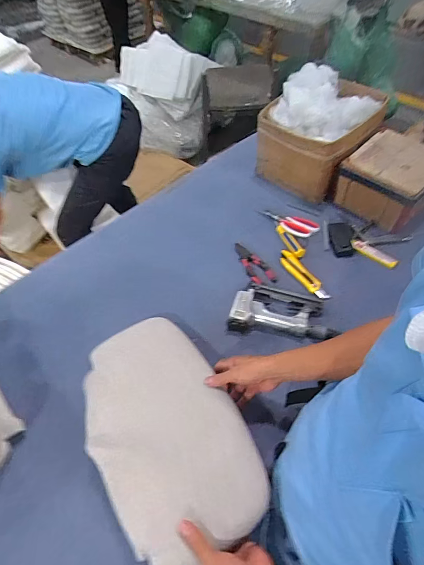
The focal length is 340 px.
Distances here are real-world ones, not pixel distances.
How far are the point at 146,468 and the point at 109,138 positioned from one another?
1109 mm

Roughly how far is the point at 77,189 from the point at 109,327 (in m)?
0.904

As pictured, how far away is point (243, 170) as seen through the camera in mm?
1102

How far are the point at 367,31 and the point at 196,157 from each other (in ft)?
4.080

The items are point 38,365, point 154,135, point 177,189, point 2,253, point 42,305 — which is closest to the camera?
point 38,365

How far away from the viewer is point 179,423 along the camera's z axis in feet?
1.900

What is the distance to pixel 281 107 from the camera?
3.051 feet

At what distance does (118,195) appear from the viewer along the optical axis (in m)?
1.663

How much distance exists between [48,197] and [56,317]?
3.506ft

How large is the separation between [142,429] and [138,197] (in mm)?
1626

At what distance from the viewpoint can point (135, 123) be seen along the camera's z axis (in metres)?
1.409

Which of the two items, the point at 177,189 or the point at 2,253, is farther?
the point at 2,253

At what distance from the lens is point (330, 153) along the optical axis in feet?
2.840

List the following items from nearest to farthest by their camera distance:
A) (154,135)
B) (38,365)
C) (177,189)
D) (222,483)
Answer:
(222,483), (38,365), (177,189), (154,135)

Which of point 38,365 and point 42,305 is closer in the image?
point 38,365

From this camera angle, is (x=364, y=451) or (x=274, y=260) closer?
(x=364, y=451)

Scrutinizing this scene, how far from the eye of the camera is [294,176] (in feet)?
3.170

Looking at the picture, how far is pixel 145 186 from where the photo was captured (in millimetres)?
2100

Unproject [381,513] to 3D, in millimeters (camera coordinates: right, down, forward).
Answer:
(124, 168, 249)

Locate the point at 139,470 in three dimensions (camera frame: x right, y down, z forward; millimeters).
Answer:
(-112, 288, 523)

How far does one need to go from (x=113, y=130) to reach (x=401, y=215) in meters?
0.993

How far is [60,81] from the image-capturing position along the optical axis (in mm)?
1273

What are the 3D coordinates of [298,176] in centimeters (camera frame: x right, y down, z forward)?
(24.3, -29.8, 95.6)
